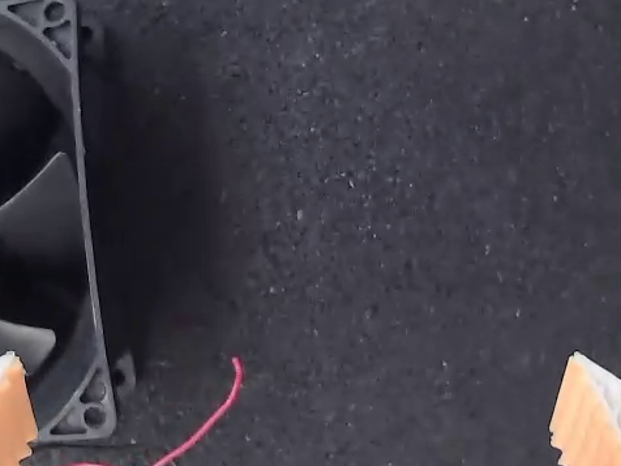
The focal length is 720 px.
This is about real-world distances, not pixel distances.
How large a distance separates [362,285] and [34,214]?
0.08 m

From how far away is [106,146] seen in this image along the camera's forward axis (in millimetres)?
167

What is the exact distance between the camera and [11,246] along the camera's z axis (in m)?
0.14

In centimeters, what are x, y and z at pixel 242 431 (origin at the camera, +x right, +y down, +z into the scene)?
(-1.7, 4.9, 17.4)

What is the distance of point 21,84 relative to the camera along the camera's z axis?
0.14m

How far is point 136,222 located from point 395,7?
0.08 metres

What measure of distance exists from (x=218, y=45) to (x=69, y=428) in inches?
3.77

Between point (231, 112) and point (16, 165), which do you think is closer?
point (16, 165)

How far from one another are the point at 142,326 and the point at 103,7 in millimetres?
81

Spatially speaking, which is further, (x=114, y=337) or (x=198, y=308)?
(x=198, y=308)

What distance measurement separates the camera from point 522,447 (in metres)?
0.18

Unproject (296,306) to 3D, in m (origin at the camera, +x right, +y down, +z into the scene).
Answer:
(-0.003, 0.018, 0.173)

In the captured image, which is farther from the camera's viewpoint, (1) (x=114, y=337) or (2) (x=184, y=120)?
(2) (x=184, y=120)

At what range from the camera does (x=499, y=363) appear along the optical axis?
0.18 m

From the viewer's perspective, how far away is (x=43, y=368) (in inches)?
5.56

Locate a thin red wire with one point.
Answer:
(201, 434)

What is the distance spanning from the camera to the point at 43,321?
0.14m

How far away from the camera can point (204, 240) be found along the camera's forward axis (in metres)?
0.17
